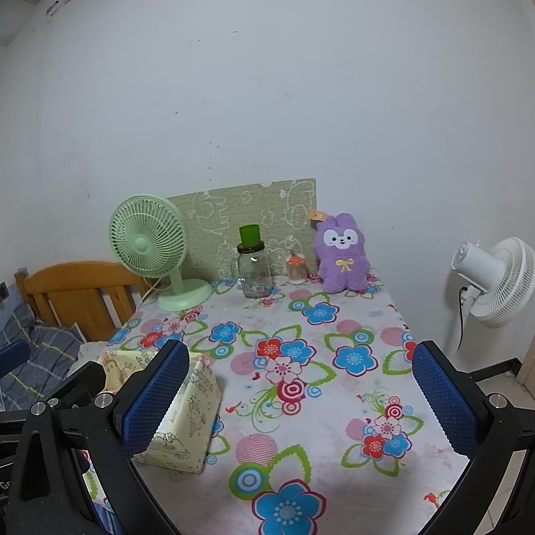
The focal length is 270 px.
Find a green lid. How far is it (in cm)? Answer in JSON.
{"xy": [249, 235], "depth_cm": 66.5}
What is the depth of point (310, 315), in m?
0.613
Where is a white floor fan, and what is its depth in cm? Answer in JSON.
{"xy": [499, 281], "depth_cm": 62.6}
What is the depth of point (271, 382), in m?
0.428
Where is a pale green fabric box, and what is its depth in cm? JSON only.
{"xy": [178, 412], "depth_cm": 25.9}
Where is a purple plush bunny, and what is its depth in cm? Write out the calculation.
Location: (343, 253)
Edge pixels: (315, 255), (364, 247)
Size in the image = √((364 − 315)² + (255 − 247)²) = 50 px
Physical size ≈ 13.3 cm
Depth = focal length × physical size / size in the image = 270 × 13.3 / 50 = 71.8 cm
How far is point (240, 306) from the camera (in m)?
0.678
